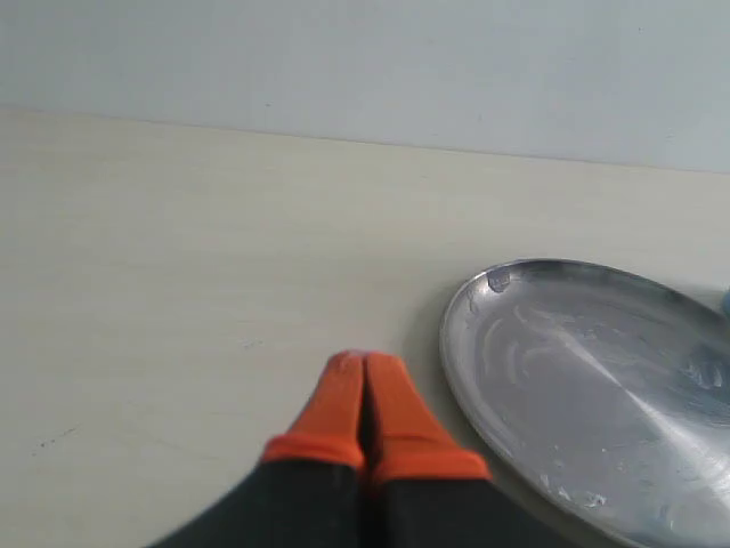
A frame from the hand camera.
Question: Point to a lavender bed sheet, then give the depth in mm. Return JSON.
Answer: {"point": null, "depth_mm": null}

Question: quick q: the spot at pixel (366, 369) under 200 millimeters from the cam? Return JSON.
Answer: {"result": true}

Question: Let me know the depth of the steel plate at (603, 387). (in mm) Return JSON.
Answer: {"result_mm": 375}

